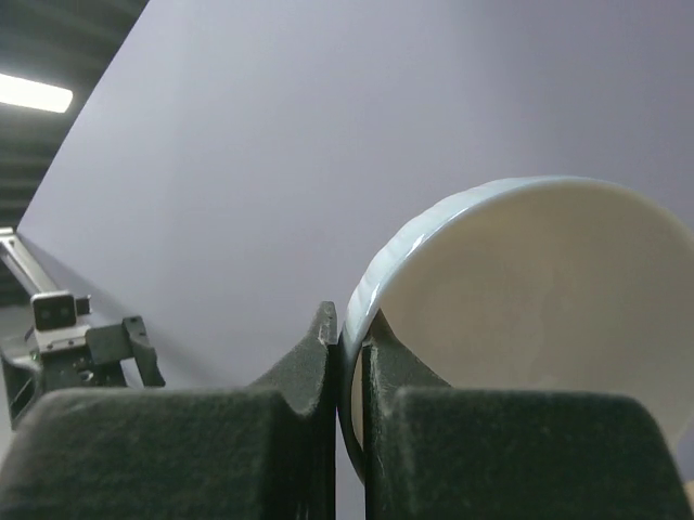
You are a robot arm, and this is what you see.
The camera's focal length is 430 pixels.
Estimate how far from the lens the surface at (589, 349) is.
(A) 165 millimeters
(B) 237 millimeters

A

Of the surface at (13, 156) and the surface at (100, 153), is the latter farther from the camera?
(A) No
(B) Yes

A

Which one is less deep in the scene, the surface at (558, 150) or the surface at (82, 207)?
(A) the surface at (82, 207)
(B) the surface at (558, 150)

B

distance from camera to the surface at (168, 217)?
(A) 318 millimeters
(B) 689 millimeters
(C) 1494 millimeters

B

